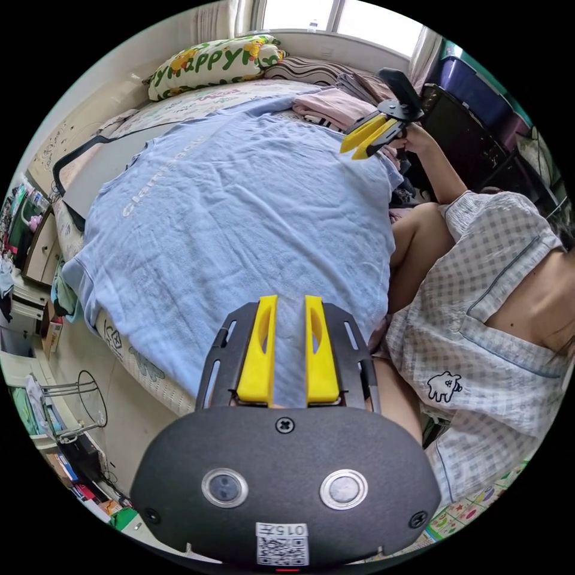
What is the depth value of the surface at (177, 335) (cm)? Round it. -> 17 cm
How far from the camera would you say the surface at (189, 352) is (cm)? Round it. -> 17 cm
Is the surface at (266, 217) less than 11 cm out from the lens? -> No
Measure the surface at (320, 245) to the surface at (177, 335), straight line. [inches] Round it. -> 8 in
